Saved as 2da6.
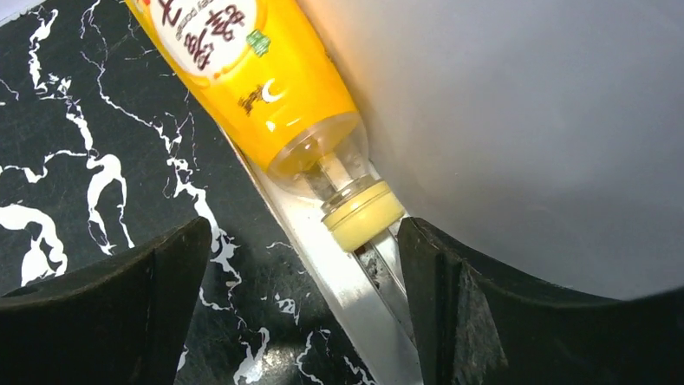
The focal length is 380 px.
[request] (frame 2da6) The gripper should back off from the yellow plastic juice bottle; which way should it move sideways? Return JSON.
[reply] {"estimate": "right"}
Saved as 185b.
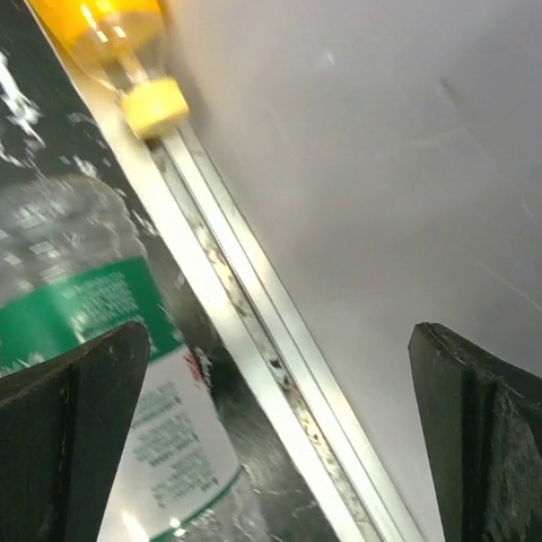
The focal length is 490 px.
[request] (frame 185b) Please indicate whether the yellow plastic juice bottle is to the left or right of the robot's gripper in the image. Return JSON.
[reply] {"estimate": "left"}
